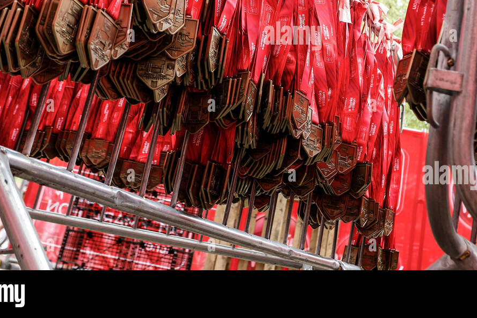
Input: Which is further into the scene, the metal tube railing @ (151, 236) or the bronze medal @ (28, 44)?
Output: The metal tube railing.
